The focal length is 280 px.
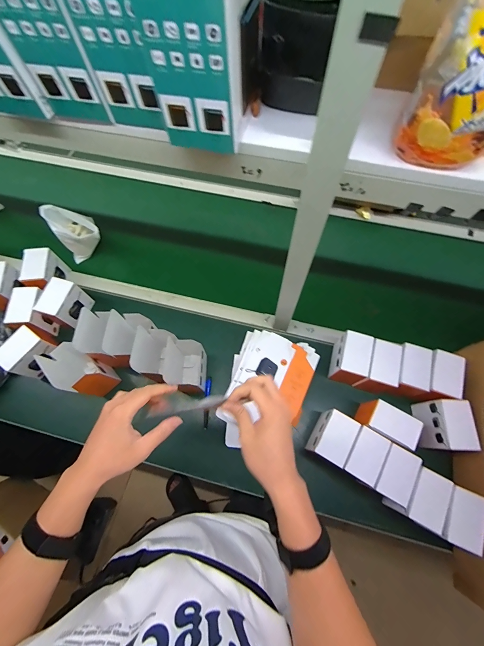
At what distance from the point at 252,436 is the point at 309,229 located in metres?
0.303

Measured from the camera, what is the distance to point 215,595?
301 mm

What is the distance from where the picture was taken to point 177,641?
0.248m

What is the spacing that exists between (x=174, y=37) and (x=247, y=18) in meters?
0.082

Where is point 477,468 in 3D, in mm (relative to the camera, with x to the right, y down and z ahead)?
(473, 292, 571)

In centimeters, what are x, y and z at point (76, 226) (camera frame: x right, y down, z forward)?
(-47.7, -27.9, 82.2)

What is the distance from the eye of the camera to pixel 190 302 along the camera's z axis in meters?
0.825

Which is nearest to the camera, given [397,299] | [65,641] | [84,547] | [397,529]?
[65,641]

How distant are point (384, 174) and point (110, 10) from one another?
0.327 m

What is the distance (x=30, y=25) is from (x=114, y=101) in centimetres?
8.9

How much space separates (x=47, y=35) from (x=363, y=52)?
0.321 meters

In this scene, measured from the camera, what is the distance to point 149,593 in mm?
298

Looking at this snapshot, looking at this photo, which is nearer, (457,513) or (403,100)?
(403,100)

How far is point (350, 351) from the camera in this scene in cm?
65.5

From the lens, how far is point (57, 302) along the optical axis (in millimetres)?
709

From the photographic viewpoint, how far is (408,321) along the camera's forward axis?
73.1cm

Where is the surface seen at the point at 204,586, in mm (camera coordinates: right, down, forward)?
(-41, 288, 311)

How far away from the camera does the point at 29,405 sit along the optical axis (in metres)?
0.762

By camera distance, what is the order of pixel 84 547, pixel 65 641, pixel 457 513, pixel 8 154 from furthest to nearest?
pixel 8 154, pixel 457 513, pixel 84 547, pixel 65 641

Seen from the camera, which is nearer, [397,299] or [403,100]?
[403,100]

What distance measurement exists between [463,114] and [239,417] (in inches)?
15.95

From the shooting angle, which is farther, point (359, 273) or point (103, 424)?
point (359, 273)

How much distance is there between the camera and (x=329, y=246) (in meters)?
0.981
